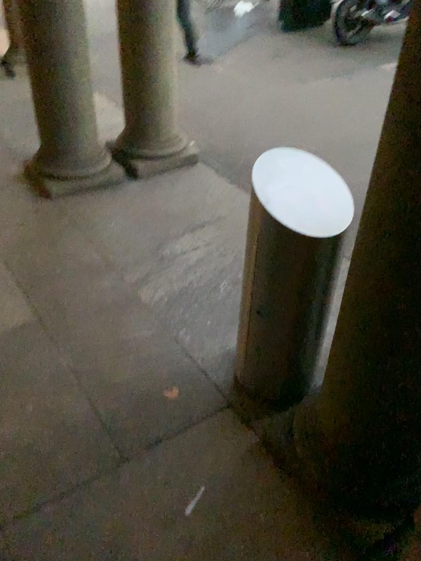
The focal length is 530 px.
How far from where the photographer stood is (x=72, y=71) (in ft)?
11.3

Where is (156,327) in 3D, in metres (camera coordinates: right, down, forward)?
(-0.28, 0.24, 2.72)

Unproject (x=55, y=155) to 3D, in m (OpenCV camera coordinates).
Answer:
(-1.12, -0.90, 3.77)

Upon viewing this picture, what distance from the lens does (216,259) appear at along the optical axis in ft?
10.6

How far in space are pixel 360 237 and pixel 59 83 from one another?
8.93ft

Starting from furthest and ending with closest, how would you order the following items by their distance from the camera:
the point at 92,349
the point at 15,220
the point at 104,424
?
the point at 15,220 > the point at 92,349 > the point at 104,424

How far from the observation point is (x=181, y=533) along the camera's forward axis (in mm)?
1870

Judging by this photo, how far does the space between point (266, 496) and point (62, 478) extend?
0.77m

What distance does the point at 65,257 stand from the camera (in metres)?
3.16

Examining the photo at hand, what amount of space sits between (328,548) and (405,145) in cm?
138

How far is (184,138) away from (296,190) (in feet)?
9.17

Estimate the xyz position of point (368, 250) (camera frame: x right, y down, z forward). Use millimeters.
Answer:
(446, -86, 1484)

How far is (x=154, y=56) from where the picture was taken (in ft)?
12.3

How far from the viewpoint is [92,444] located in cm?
215

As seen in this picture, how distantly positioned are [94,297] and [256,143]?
2.47m

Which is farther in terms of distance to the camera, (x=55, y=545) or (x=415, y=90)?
(x=55, y=545)

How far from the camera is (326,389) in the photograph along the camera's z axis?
190cm

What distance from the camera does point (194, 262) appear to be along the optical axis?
3.19 m

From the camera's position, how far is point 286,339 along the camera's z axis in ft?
6.98

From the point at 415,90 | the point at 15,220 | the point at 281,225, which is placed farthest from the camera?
the point at 15,220

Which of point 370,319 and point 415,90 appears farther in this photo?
point 370,319

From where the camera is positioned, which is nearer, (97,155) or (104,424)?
(104,424)

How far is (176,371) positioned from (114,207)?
161 centimetres
